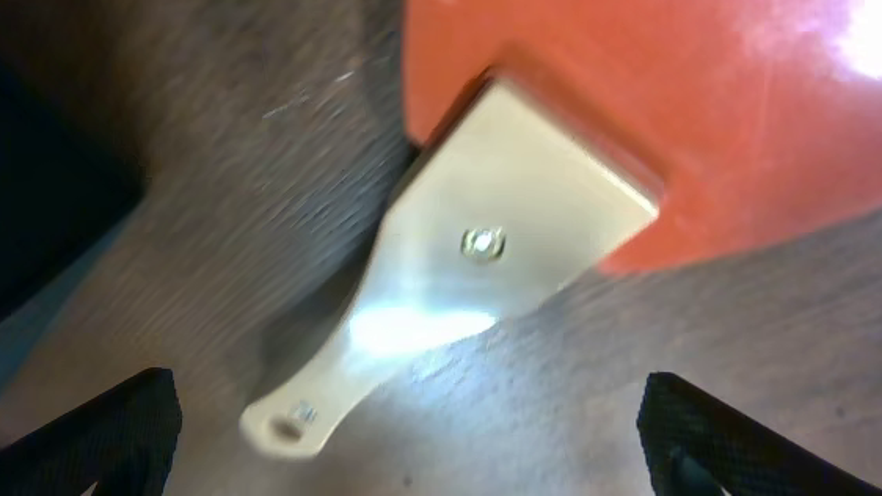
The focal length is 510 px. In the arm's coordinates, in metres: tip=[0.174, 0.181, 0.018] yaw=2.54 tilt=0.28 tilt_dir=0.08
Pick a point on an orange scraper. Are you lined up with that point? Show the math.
Orange scraper: at (658, 79)
Where the gripper would land: (426, 329)
Gap right in the image ≈ 0.034 m
Gap up in the image ≈ 0.055 m
Image right, in the arm's axes = (cos(yaw), sin(yaw)) = (cos(2.54), sin(2.54)) = (-0.824, 0.566)
Image up, in the arm's axes = (-sin(yaw), cos(yaw)) = (-0.566, -0.824)
Move = gap right × image right + gap up × image up = 0.034 × (-0.824, 0.566) + 0.055 × (-0.566, -0.824) = (-0.059, -0.026) m
New position = tip + move = (0.174, 0.181) + (-0.059, -0.026) = (0.115, 0.155) m
Length of the move = √((-0.059)² + (-0.026)²) = 0.064 m
Lined up (within 0.02 m)? 0.064 ≥ 0.02, so no
